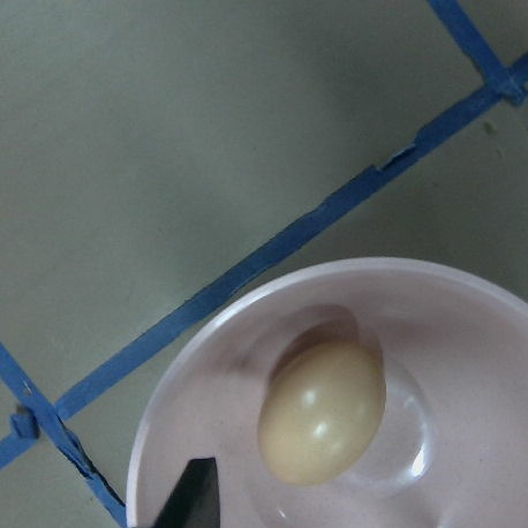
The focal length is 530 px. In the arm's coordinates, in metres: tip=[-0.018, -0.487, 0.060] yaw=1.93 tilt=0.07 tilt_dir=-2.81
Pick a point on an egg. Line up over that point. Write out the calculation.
Egg: at (323, 408)
Going straight down, the gripper lands at: (370, 435)
Error right in the picture ≈ -0.016 m
Error up in the picture ≈ 0.010 m
Picture right, in the arm's axes = (cos(yaw), sin(yaw)) = (cos(1.93), sin(1.93)) = (-0.352, 0.936)
Picture up, in the arm's axes = (-sin(yaw), cos(yaw)) = (-0.936, -0.352)
Move = error right * picture right + error up * picture up = -0.016 * (-0.352, 0.936) + 0.010 * (-0.936, -0.352) = (-0.004, -0.018) m
New position = tip + move = (-0.018, -0.487) + (-0.004, -0.018) = (-0.022, -0.505) m
Length of the move = sqrt((-0.004)^2 + (-0.018)^2) = 0.018 m
Lined up before the move (within 0.02 m)? 0.018 < 0.02, so yes
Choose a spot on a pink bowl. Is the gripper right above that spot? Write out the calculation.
Pink bowl: at (491, 391)
Going straight down, the gripper lands at: (370, 435)
Error right in the picture ≈ 0.047 m
Error up in the picture ≈ 0.012 m
Picture right, in the arm's axes = (cos(yaw), sin(yaw)) = (cos(1.93), sin(1.93)) = (-0.352, 0.936)
Picture up, in the arm's axes = (-sin(yaw), cos(yaw)) = (-0.936, -0.352)
Move = error right * picture right + error up * picture up = 0.047 * (-0.352, 0.936) + 0.012 * (-0.936, -0.352) = (-0.028, 0.040) m
New position = tip + move = (-0.018, -0.487) + (-0.028, 0.040) = (-0.046, -0.447) m
Length of the move = sqrt((-0.028)^2 + 0.040^2) = 0.049 m
Lined up (within 0.02 m)? 0.049 >= 0.02, so no
